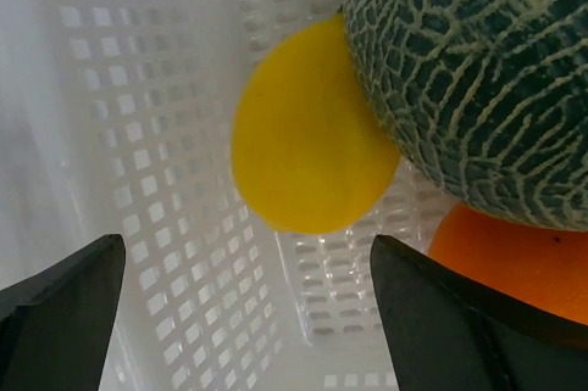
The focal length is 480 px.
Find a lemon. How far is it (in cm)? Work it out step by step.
Location: (315, 161)
Edges: (269, 54), (342, 228)
Apparent size = sqrt((342 - 269)^2 + (228 - 54)^2) = 189 px
True size: about 7.2 cm
Depth = focal length * true size / apparent size = 480 * 7.2 / 189 = 18.3 cm
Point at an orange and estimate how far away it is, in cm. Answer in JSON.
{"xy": [578, 277], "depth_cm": 14.8}
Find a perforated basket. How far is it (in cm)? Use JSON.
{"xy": [66, 39], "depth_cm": 15.4}
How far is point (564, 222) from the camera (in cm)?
10.8
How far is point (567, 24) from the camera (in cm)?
7.7
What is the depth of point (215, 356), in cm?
20.4
